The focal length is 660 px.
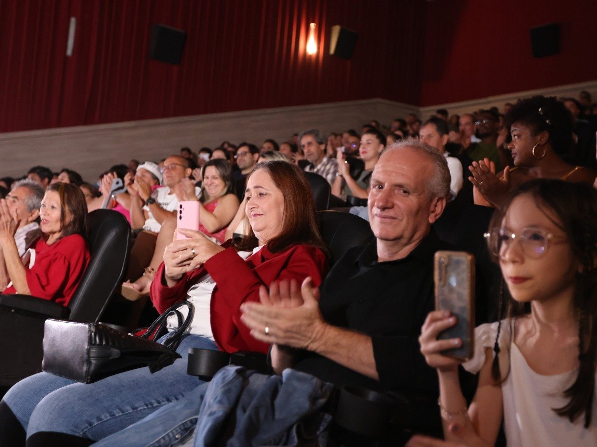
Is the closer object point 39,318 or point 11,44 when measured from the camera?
point 39,318

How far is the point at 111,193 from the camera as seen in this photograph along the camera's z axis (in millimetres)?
5339

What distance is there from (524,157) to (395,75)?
9.31m

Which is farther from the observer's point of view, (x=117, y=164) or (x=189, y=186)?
(x=117, y=164)

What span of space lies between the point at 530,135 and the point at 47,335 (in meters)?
1.86

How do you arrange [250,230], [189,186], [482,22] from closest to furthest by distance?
1. [250,230]
2. [189,186]
3. [482,22]

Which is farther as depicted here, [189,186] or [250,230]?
[189,186]

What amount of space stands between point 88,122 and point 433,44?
6.10 meters

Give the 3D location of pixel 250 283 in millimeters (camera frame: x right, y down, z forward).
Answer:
(-118, 147, 1626)

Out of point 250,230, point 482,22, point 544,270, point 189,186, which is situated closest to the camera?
point 544,270

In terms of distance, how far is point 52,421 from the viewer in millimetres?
1565

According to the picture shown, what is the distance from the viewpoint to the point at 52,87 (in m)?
8.61

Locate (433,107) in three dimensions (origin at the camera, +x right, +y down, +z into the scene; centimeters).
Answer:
(238, -205, 1151)

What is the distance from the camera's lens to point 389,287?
4.82ft

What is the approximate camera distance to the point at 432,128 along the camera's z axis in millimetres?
3907

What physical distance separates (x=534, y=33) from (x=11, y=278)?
8652 millimetres

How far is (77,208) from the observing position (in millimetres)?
2739

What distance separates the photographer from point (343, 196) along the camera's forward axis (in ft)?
17.0

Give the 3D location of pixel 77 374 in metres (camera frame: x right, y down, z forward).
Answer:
(-0.55, 0.38, 1.69)

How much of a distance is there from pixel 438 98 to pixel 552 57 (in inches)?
96.4

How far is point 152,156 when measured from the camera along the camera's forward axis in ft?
30.7

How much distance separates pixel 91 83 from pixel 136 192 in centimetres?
464

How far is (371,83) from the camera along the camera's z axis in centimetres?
1131
